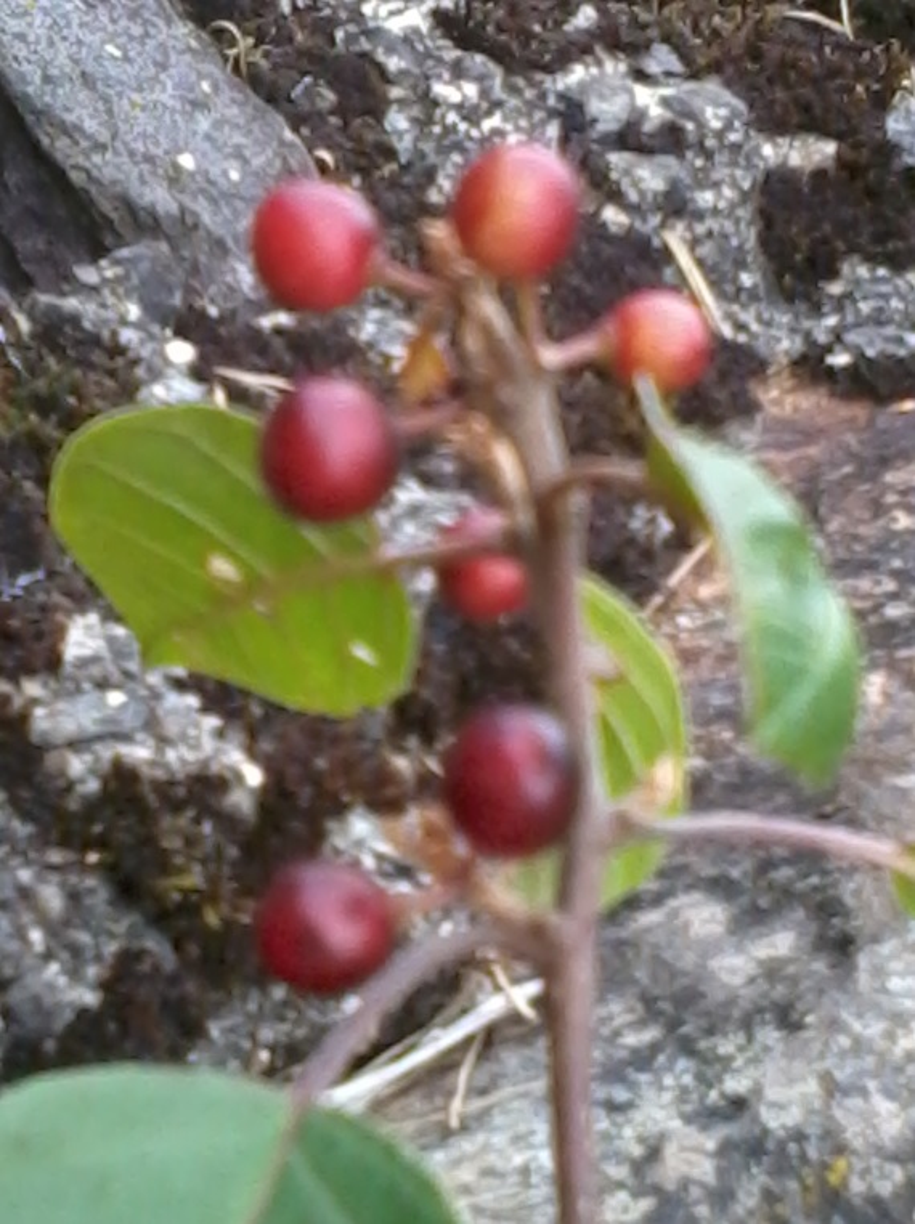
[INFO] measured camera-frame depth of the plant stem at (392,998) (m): 0.14
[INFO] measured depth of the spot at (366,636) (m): 0.16
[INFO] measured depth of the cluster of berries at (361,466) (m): 0.13
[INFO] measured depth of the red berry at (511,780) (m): 0.13
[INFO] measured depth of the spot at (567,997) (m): 0.14
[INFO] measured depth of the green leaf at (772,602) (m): 0.12
